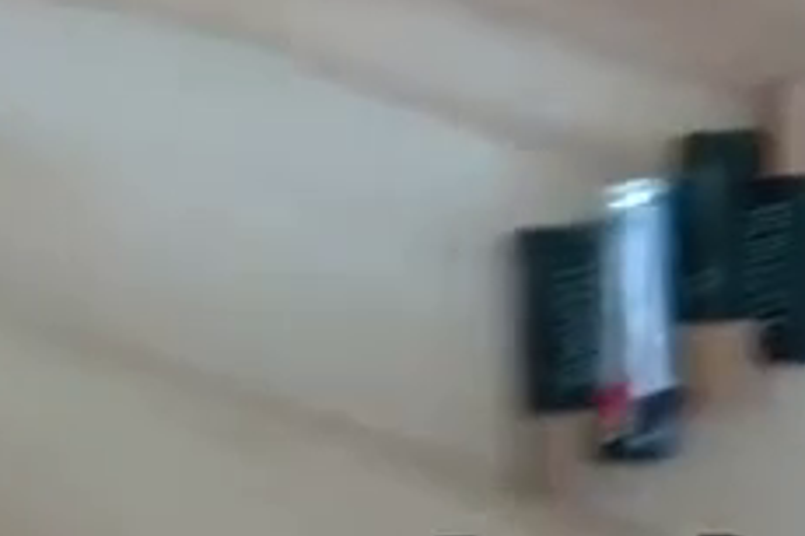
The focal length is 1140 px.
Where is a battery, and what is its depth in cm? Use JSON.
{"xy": [642, 390], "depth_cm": 19.9}
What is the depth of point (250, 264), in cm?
21.2
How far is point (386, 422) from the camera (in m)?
0.213
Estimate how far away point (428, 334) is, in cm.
21.0
